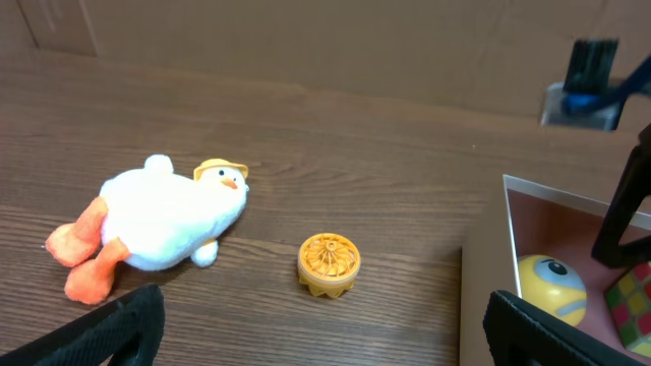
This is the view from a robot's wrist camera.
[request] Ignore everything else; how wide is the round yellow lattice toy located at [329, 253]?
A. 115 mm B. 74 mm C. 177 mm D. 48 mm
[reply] D. 48 mm
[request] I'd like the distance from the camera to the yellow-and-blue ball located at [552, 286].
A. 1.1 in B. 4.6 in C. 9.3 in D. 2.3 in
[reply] C. 9.3 in
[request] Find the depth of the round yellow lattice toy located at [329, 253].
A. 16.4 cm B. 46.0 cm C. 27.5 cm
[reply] C. 27.5 cm
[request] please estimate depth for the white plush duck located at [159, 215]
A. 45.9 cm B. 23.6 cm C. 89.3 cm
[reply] B. 23.6 cm
